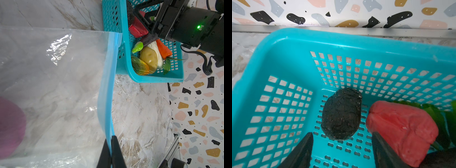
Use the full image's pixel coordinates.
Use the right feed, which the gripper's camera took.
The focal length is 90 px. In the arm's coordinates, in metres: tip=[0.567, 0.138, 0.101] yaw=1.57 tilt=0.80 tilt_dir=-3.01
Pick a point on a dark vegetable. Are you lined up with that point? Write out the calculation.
Dark vegetable: pixel (341, 114)
Spot straight below the gripper: (344, 132)
Gap right in the picture ≈ -0.003 m
Gap up in the picture ≈ 0.020 m
Picture right, in the arm's axes = (cos(yaw), sin(yaw)) = (cos(1.57), sin(1.57)) = (0.001, 1.000)
Picture up, in the arm's axes = (-sin(yaw), cos(yaw)) = (-1.000, 0.001)
Move = gap right × picture right + gap up × picture up = -0.003 × (0.001, 1.000) + 0.020 × (-1.000, 0.001) = (-0.020, -0.003) m
Goal = tip + move = (0.567, 0.138) + (-0.020, -0.003) = (0.547, 0.135) m
Distance to move = √((-0.020)² + (-0.003)²) = 0.02022 m
Lined up (within 0.02 m)? 0.02022 ≥ 0.02, so no
